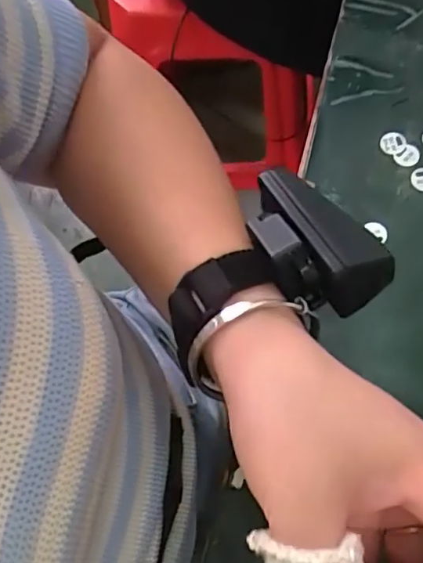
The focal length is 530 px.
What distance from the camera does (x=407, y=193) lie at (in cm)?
35.8

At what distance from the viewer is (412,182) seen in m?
0.363

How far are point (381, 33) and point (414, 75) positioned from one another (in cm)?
4.8

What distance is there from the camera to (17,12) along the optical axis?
25.9cm

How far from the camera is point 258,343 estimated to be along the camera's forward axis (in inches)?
8.01

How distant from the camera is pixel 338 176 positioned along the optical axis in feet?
1.213

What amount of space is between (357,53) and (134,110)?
0.700 ft

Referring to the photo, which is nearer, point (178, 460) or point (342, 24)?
point (178, 460)

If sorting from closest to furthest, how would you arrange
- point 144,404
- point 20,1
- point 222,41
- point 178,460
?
point 20,1, point 144,404, point 178,460, point 222,41

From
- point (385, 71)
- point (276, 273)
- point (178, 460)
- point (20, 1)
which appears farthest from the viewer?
point (385, 71)

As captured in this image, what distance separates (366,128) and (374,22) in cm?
10.2

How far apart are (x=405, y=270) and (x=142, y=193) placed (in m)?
0.171

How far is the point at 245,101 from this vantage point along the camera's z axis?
48.30 inches

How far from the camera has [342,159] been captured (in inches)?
14.84

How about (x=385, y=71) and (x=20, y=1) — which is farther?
(x=385, y=71)

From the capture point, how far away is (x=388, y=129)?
381 millimetres

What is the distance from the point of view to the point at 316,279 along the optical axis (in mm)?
219

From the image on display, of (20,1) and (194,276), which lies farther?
(20,1)

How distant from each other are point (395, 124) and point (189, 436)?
261mm

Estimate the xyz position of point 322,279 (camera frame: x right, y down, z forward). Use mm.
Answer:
(46, 0, 218)

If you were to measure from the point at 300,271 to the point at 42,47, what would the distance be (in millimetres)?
157

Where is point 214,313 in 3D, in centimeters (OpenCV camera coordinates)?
(0.2, 1.4, 21.4)

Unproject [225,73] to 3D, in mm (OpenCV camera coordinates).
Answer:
(36, -444, 1252)
